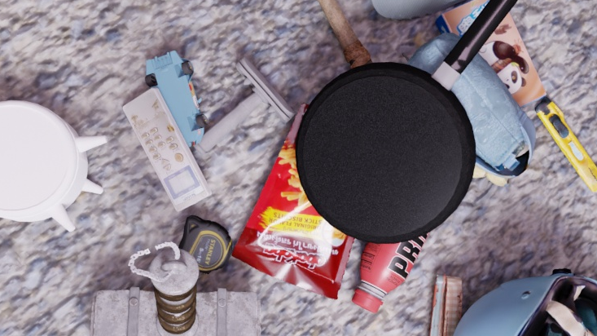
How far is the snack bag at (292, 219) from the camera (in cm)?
90.5
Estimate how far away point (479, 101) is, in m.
0.833
